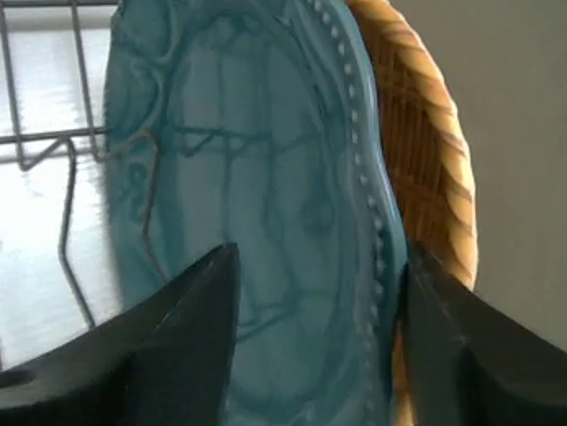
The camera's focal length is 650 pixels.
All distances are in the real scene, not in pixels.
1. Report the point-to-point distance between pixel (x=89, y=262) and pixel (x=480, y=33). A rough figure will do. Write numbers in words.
Twenty-one centimetres
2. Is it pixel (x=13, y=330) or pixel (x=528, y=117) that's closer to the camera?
Pixel (x=528, y=117)
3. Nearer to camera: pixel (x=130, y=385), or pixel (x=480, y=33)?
Pixel (x=130, y=385)
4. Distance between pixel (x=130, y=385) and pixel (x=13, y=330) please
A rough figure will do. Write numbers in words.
Twenty-four centimetres
